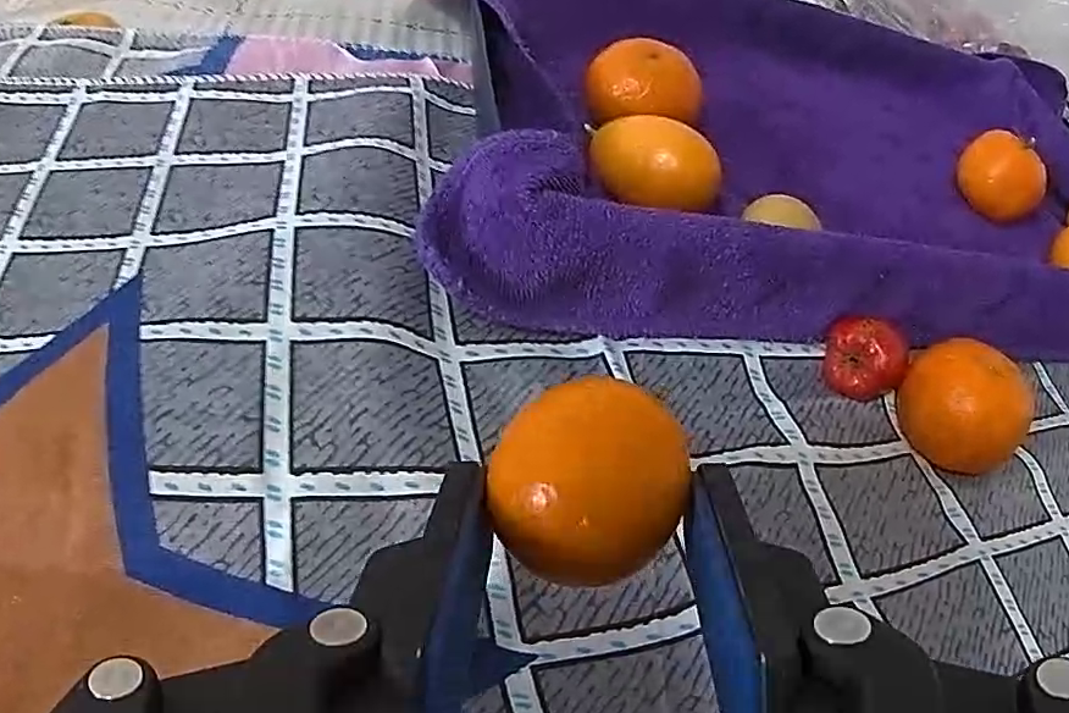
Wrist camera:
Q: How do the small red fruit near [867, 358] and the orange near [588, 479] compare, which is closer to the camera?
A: the orange
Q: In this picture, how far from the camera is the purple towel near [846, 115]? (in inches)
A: 13.4 inches
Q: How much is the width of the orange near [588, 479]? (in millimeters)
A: 29 millimeters
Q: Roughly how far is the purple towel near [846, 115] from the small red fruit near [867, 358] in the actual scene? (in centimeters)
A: 18.5 centimeters
